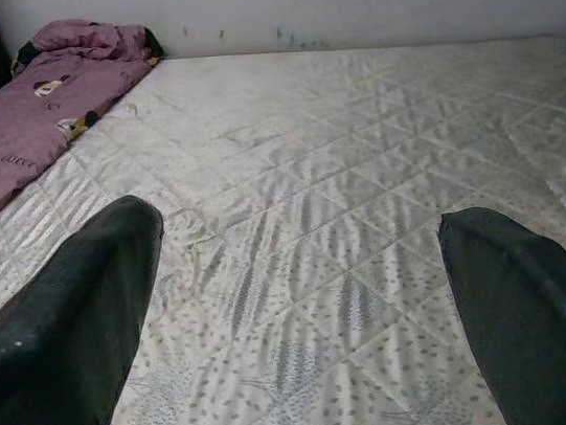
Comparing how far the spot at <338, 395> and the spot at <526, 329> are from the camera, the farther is the spot at <338, 395>.
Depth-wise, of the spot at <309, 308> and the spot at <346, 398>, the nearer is the spot at <346, 398>.
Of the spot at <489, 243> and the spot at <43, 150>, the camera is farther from the spot at <43, 150>.
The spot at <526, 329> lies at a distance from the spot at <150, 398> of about 48.4 cm.
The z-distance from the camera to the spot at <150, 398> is 47.6 cm.
